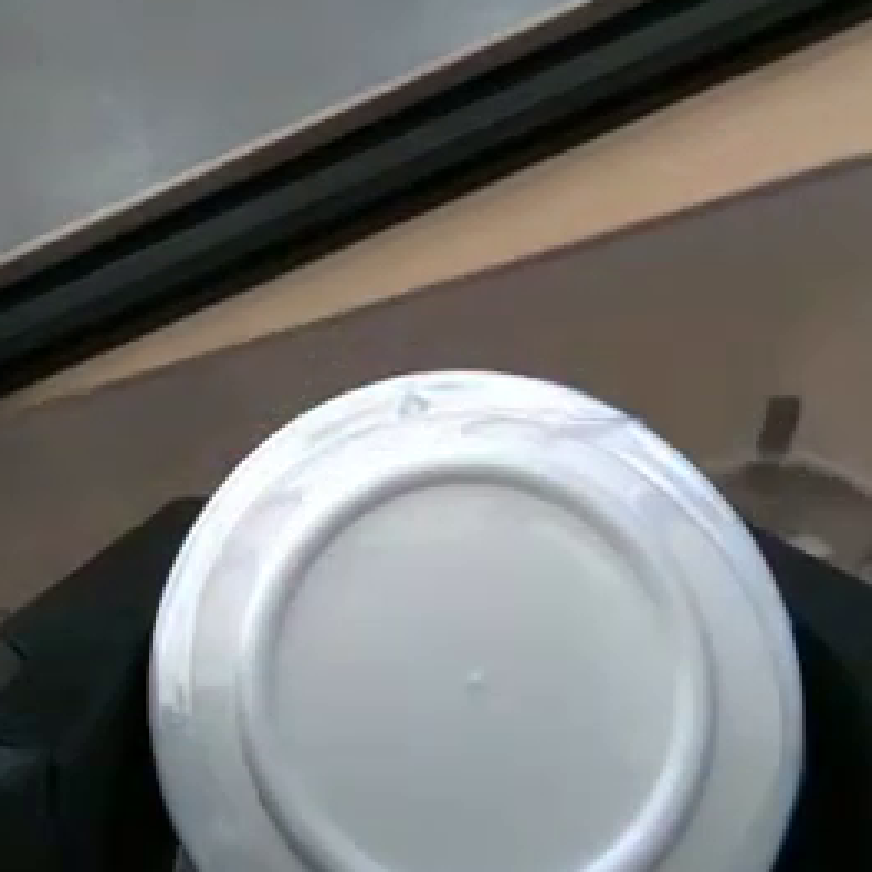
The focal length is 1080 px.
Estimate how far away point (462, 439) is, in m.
0.08
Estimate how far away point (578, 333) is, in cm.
21.6
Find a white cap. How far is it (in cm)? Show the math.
Pixel: (475, 684)
Edge pixels: (154, 661), (794, 661)
Span in pixels = 794 − 154 = 640 px
True span ≈ 4.4 cm
Distance from the camera = focal length × true span ÷ span in pixels = 1080 × 4.4 ÷ 640 = 7.4 cm
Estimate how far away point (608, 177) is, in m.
0.23
